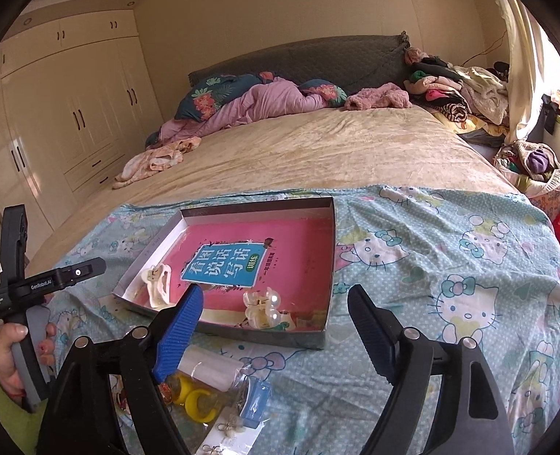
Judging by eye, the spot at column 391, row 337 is 0.071 metres from the camera.
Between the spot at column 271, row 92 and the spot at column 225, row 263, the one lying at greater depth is the spot at column 271, row 92.
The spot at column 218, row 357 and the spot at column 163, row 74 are 3.105 metres apart.
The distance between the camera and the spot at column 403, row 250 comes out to 0.270 metres.
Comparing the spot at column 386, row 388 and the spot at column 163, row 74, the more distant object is the spot at column 163, row 74.
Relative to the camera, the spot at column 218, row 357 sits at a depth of 0.194 metres.
